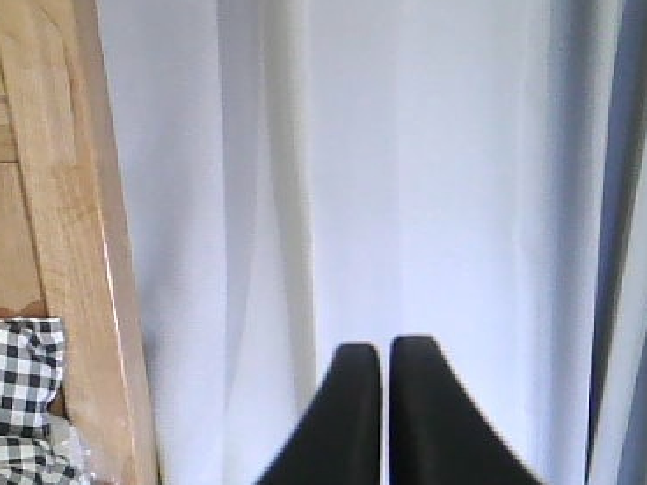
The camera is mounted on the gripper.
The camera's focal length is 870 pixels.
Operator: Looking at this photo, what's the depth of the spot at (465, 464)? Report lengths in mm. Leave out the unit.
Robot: 86
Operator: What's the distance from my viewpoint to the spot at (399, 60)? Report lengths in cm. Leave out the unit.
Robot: 79.1
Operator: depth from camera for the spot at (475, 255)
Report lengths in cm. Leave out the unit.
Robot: 85.6
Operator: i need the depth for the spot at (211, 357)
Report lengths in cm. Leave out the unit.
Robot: 91.5
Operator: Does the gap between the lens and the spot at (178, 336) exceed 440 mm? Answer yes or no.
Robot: yes
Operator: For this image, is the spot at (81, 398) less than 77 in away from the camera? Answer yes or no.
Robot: yes
